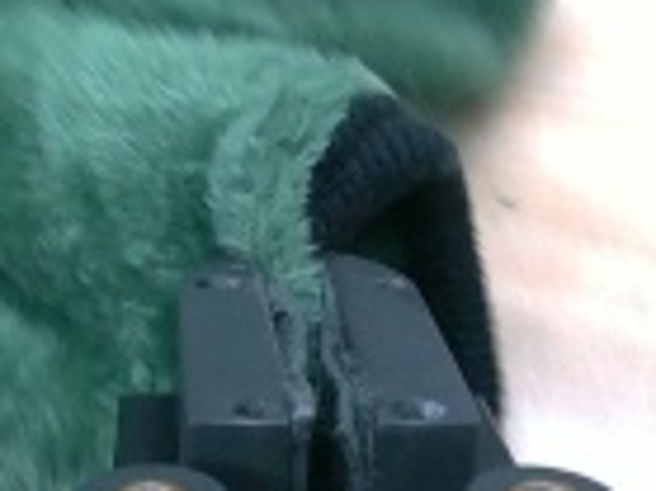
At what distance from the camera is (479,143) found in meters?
0.146

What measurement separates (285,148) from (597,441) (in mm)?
54

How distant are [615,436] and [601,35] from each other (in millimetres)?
63

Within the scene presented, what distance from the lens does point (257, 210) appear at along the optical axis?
0.300 ft

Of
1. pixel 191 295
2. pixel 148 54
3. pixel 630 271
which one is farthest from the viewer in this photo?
pixel 630 271

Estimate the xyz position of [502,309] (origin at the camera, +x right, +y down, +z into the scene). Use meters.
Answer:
(0.022, 0.008, 0.133)

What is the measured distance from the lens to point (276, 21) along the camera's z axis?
0.132m

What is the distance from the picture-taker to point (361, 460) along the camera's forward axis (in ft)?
0.249

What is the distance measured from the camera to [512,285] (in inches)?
5.30

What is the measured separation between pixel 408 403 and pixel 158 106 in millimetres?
43

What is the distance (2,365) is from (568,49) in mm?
98

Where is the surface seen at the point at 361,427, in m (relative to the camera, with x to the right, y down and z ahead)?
(0.002, 0.013, 0.076)

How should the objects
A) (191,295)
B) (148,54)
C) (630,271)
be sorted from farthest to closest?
(630,271) > (148,54) > (191,295)

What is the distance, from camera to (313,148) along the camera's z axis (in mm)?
94

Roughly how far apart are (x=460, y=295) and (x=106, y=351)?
0.113 ft

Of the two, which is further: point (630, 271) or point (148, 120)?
point (630, 271)

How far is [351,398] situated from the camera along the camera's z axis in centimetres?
7.8

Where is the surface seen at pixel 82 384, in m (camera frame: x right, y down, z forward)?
(-0.022, 0.013, 0.090)

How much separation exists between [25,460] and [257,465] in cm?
2.6

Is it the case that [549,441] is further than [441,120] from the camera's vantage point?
No

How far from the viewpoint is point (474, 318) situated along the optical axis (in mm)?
103

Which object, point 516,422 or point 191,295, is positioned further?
point 516,422

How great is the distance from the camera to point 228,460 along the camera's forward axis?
73mm
